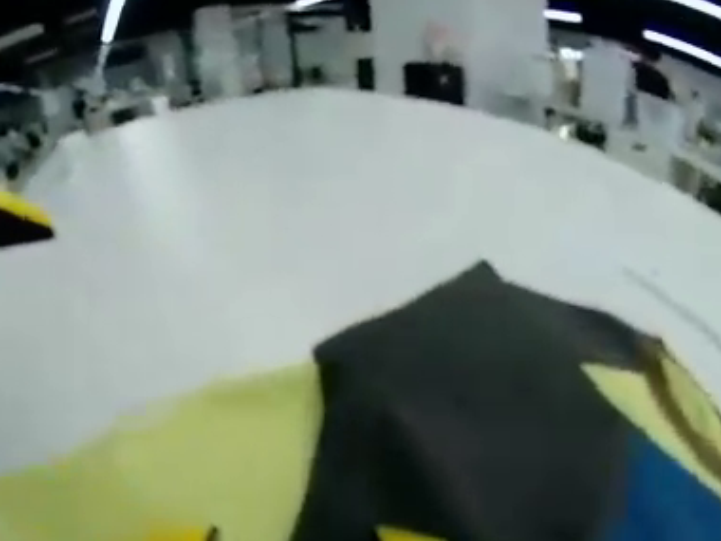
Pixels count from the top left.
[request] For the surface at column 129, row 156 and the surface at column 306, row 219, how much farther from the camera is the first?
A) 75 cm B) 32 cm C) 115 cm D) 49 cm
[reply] B
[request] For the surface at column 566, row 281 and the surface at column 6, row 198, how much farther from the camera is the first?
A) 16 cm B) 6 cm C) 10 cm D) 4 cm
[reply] A
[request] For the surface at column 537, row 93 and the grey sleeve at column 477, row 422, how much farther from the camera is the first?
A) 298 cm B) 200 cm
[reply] B
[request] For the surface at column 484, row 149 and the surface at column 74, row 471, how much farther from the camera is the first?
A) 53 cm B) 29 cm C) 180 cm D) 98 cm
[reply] A
